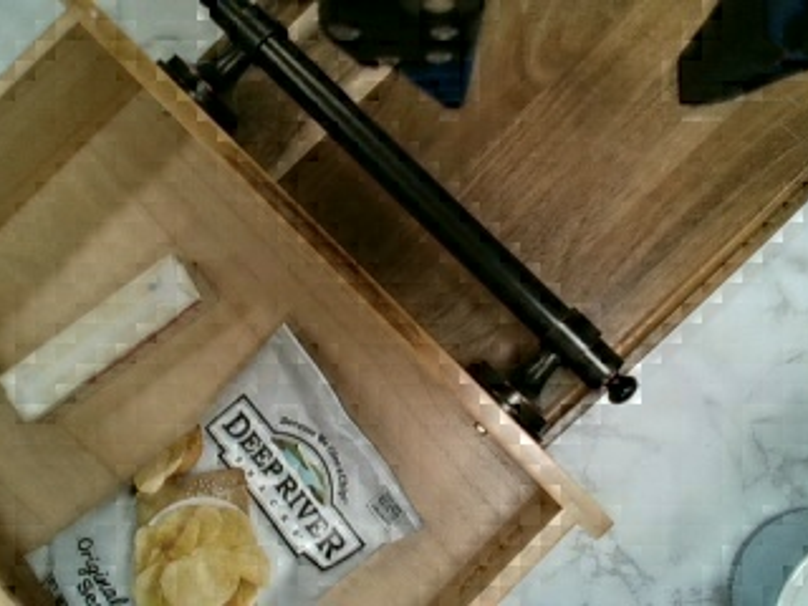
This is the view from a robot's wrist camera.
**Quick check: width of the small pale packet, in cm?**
3.0

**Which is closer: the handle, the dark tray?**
handle

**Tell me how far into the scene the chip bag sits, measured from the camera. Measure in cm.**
40.2

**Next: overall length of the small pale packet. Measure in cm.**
11.7

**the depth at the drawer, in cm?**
45.7

